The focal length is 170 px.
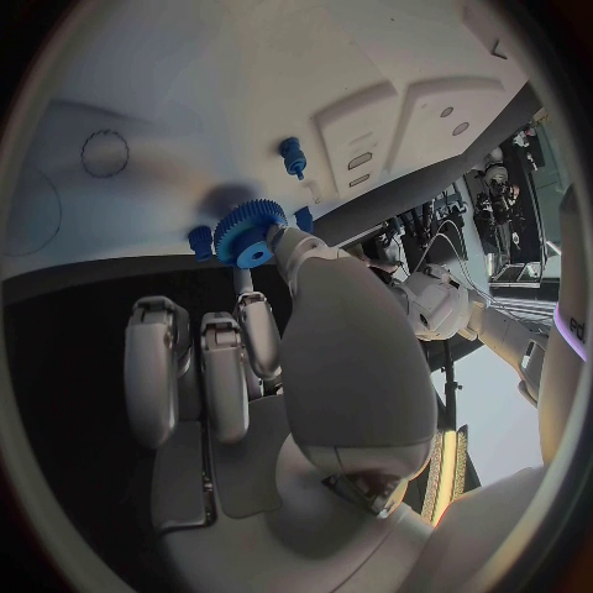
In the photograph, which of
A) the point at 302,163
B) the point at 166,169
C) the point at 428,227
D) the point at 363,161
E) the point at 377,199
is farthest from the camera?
the point at 428,227

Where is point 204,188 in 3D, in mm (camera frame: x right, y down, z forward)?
(-58, -58, 93)

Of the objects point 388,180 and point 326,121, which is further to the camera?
point 388,180

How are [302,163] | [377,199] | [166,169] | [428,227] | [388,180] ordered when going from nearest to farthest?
[166,169], [302,163], [388,180], [377,199], [428,227]

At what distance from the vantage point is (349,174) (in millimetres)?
136

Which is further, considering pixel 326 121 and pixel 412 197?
pixel 412 197

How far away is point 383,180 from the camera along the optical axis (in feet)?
0.610

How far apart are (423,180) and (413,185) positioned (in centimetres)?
2.3

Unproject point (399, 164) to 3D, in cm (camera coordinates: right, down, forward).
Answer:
(11.7, -11.5, 13.7)

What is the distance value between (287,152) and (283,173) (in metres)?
0.029

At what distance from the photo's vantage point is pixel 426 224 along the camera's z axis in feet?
1.717

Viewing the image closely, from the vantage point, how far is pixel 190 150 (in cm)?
6.2

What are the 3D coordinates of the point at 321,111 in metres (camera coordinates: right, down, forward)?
(0.017, -0.085, 0.072)

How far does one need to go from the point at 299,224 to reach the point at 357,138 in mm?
112

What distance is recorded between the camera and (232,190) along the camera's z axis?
0.363ft

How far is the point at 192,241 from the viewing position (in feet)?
0.425

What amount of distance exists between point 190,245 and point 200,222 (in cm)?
2.0

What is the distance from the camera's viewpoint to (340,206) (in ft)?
0.812

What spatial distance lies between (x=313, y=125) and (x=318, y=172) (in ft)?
0.170

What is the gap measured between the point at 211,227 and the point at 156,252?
2.28 inches

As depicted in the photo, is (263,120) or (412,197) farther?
(412,197)

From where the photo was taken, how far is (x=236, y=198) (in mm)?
121

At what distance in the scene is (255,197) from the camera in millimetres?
132
